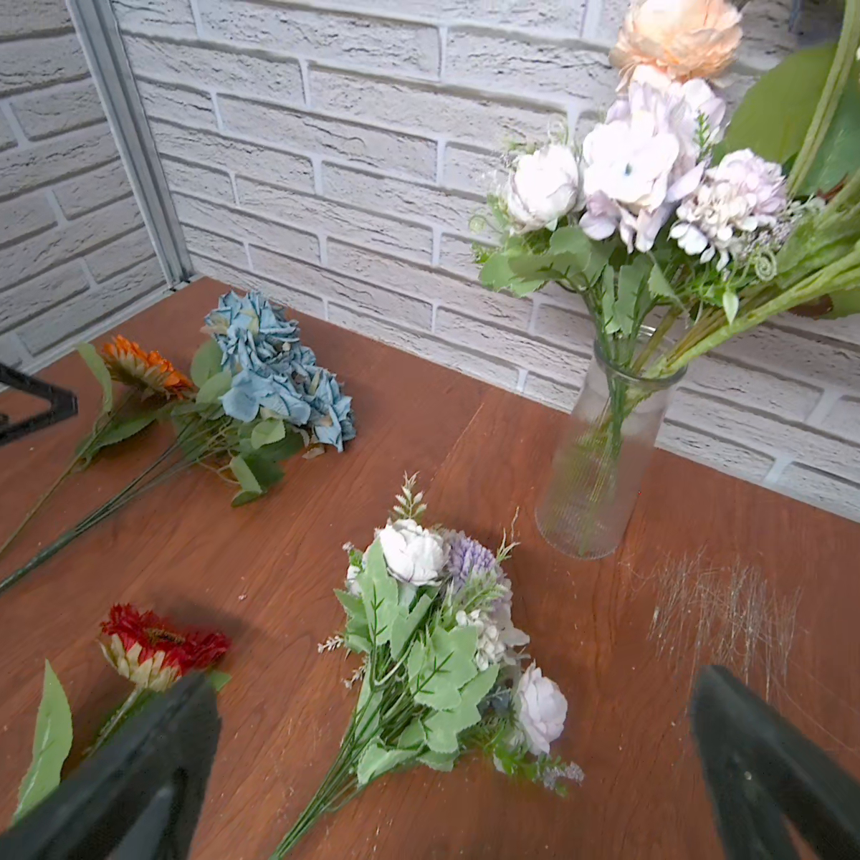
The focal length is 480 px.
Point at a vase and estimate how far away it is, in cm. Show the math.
Pixel: (603, 455)
Edge pixels: (561, 437), (646, 469)
Apparent size = sqrt((646 - 561)^2 + (469 - 437)^2) = 91 px
Actual size ≈ 7.4 cm
Depth = focal length * actual size / apparent size = 480 * 7.4 / 91 = 39.0 cm
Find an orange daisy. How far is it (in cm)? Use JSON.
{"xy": [139, 368], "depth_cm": 53.9}
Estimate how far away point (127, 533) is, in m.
0.460
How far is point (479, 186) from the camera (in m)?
0.530
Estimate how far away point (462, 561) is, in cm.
36.7
